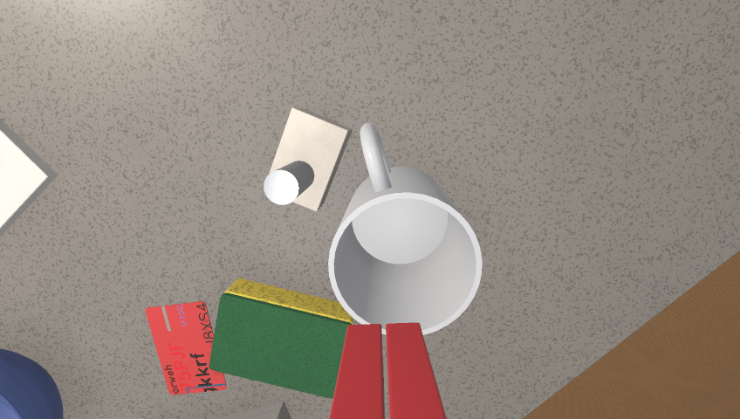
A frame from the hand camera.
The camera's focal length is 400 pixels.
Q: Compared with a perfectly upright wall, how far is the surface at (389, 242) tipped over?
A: 90°
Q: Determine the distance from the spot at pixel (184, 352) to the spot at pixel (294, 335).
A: 119 mm
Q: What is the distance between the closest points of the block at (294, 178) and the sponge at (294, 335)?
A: 79 mm
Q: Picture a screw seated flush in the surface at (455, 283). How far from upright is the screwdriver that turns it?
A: 90°
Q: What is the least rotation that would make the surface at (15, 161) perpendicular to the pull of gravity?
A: 0°
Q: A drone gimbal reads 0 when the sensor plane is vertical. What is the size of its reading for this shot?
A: 77°
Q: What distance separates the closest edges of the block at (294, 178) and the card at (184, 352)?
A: 122 mm
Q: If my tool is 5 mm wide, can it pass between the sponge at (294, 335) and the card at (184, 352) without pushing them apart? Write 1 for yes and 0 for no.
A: 1
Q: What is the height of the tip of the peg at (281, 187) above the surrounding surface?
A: 49 mm
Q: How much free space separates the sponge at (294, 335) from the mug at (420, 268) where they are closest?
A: 43 mm
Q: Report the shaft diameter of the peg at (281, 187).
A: 20 mm
